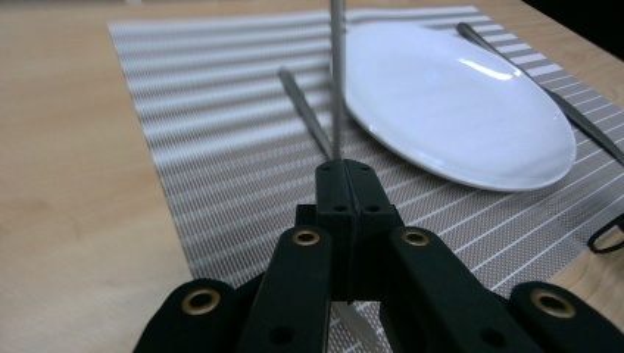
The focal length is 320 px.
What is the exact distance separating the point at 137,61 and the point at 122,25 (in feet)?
0.17

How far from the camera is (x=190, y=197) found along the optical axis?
170mm

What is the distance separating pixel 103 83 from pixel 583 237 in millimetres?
332

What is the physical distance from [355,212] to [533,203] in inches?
7.70

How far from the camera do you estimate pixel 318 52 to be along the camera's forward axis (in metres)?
0.28

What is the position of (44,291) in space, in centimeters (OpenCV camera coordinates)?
(-11.0, 4.7, 13.0)

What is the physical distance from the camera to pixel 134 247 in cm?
14.8

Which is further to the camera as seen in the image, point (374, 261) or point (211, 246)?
point (211, 246)

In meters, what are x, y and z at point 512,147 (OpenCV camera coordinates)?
(0.154, -0.022, 0.243)

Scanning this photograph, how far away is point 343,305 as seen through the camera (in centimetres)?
14.4

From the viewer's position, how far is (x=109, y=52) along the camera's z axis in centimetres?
23.0

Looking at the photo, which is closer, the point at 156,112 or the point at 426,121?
the point at 156,112

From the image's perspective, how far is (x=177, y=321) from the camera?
0.05 metres

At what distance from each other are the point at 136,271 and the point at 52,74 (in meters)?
0.15

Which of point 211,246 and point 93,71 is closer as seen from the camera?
point 211,246

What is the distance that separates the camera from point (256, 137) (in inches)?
8.11

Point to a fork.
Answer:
(337, 72)

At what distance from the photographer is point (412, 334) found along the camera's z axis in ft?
0.21
